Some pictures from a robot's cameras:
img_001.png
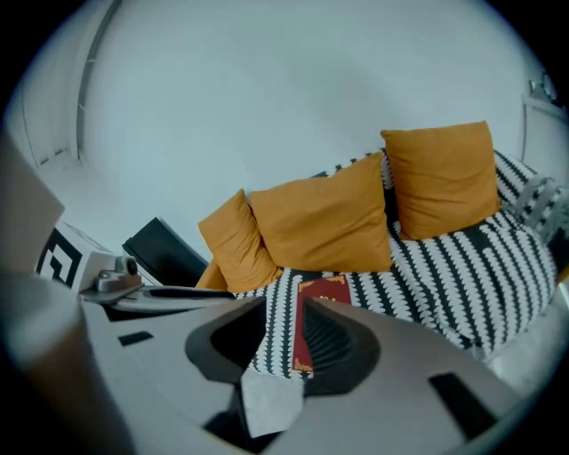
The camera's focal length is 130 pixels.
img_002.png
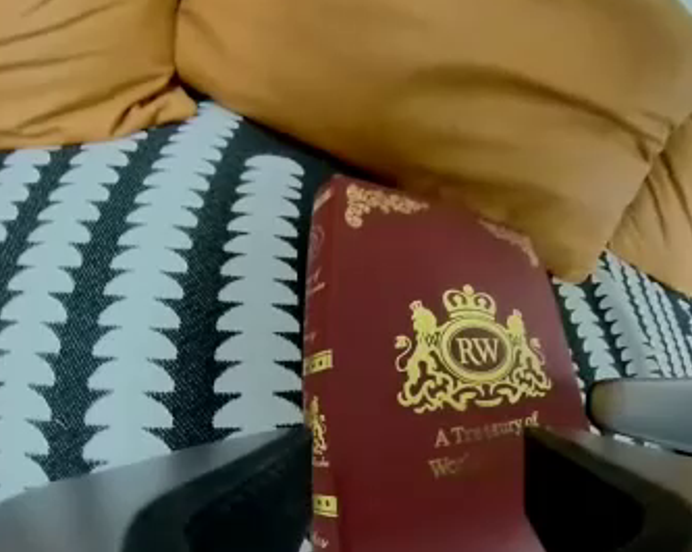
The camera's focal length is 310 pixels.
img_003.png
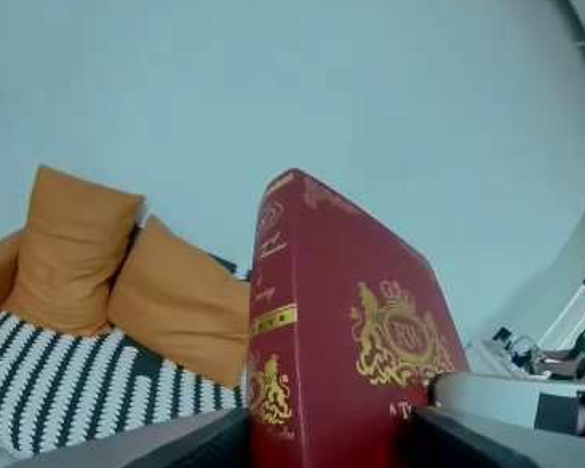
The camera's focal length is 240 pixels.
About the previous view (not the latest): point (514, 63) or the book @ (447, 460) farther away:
point (514, 63)
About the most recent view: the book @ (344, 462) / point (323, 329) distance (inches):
2.3
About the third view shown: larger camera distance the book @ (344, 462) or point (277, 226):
point (277, 226)
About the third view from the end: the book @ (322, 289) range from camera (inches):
15.5
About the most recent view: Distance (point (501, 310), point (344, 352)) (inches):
72.5
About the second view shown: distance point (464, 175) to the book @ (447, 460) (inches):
8.1
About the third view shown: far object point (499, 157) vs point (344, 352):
point (499, 157)
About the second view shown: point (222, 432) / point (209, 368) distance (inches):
1.3
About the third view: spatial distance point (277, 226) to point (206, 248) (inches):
32.0
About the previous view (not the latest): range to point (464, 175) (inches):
9.2
